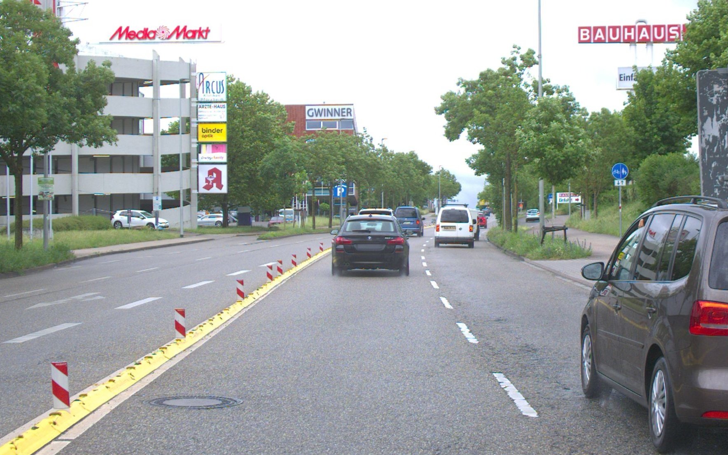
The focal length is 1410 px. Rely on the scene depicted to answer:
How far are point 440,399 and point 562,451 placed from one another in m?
2.59

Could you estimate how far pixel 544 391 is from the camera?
484 inches

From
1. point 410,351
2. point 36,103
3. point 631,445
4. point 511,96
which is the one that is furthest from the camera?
point 511,96

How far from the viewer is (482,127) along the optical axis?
6762cm

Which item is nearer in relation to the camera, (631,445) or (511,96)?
(631,445)

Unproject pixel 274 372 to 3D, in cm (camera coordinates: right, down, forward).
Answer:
(-87, 140, 1369)

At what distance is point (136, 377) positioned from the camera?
1236 centimetres

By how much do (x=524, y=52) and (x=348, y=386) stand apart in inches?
2519

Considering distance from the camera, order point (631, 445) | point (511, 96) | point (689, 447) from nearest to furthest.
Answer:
point (689, 447), point (631, 445), point (511, 96)

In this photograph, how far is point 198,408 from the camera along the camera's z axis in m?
11.1

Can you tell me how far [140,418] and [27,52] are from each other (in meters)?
30.6

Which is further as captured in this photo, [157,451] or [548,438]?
[548,438]

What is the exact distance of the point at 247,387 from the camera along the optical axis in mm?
12423

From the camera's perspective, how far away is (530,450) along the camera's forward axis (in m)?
9.08

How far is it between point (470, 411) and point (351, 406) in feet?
3.10

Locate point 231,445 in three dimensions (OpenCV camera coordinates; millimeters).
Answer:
(-866, 1415, 9210)

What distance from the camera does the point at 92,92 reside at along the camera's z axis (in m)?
48.3

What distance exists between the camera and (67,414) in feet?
33.1

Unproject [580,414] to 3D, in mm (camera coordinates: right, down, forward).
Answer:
(1663, 1424, 10836)

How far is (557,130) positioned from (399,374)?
34250mm

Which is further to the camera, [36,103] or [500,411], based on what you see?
[36,103]

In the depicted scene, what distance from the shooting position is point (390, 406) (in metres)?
11.1

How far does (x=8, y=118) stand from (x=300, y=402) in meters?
35.7
